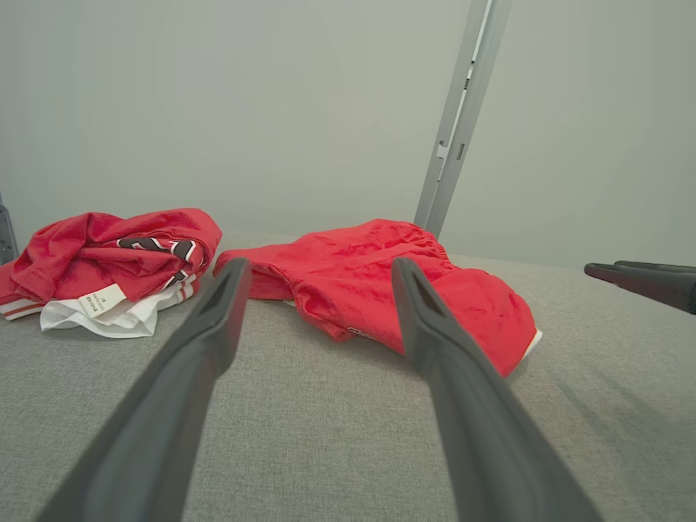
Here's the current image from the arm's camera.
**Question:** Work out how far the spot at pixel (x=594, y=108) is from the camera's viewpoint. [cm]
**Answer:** Approximately 80.1 cm

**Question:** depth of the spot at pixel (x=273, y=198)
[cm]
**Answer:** Approximately 80.3 cm

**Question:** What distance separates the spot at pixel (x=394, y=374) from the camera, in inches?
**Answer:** Approximately 12.1 in

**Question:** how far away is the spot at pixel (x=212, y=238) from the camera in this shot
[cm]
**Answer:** Approximately 33.4 cm

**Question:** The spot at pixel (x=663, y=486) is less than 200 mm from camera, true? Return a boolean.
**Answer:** False

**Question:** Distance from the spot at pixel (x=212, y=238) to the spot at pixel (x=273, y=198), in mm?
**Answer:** Approximately 487 mm

